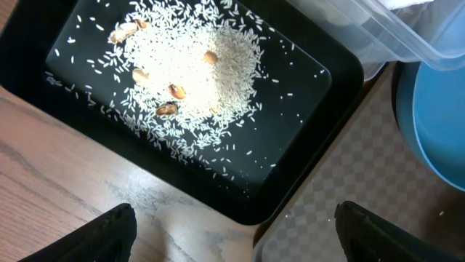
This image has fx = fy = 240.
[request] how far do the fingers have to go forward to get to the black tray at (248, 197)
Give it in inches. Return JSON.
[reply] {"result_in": 5.2}
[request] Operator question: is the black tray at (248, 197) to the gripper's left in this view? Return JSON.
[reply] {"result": false}
